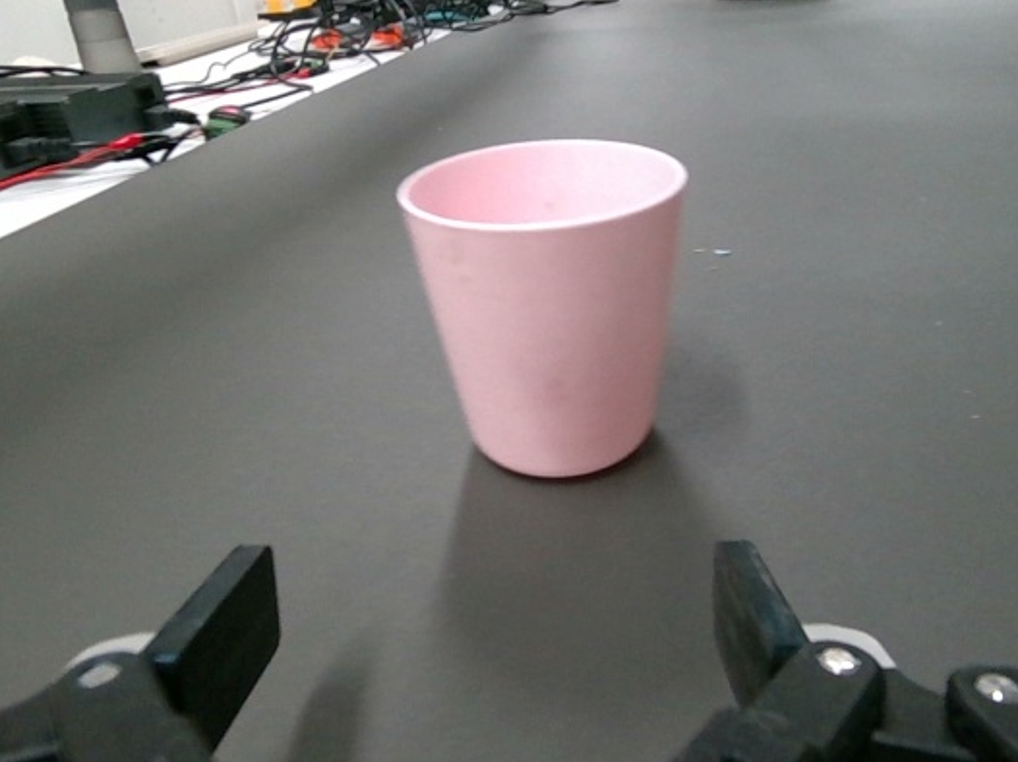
Prompt: Do you know how wide the pink cup is? (in mm)
Response: Roughly 64 millimeters.

Prompt: Where along the depth axis is the pink cup, counting from the camera? (in mm)
Response: Roughly 169 millimeters.

Prompt: Longest side of the pink cup — how long? (in mm)
Response: Roughly 99 millimeters.

